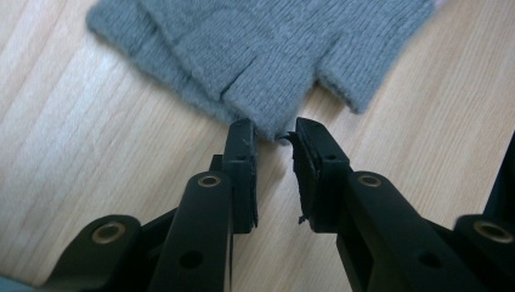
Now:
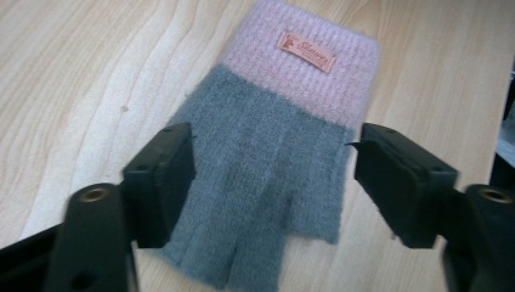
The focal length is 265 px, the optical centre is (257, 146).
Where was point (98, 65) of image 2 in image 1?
out of view
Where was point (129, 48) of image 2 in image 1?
out of view
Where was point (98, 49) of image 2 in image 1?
out of view
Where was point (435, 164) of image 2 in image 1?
on the gripper
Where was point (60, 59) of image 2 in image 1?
out of view
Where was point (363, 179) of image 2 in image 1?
on the gripper
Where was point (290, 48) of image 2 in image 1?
out of view
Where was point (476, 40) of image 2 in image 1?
out of view
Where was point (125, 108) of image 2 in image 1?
out of view
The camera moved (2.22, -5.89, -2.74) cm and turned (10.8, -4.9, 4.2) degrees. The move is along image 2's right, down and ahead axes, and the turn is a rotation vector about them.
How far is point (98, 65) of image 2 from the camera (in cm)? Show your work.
In image 1: out of view, so can't triangulate
Depth by eye: about 16.4 cm
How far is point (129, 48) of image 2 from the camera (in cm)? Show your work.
In image 1: out of view, so can't triangulate
Depth by eye: about 16.9 cm
